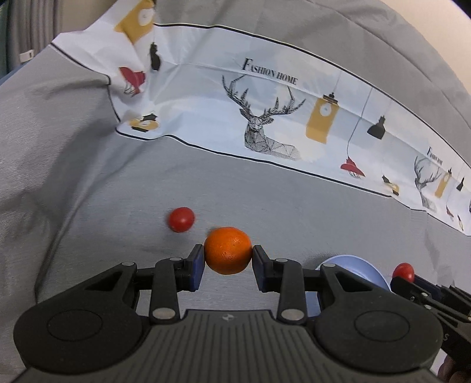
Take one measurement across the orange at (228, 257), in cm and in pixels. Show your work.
Actual size ≈ 3.4 cm
Opposite edges: (228, 226), (228, 275)
Apparent size = 275 - 226 = 49 px
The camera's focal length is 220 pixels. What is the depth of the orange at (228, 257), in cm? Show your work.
Depth = focal length * actual size / apparent size = 220 * 3.4 / 49 = 15.3 cm
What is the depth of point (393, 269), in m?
0.33
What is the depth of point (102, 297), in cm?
6.3
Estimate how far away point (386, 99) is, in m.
0.41
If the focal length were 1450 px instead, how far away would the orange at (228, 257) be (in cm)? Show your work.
Depth = focal length * actual size / apparent size = 1450 * 3.4 / 49 = 100.6 cm
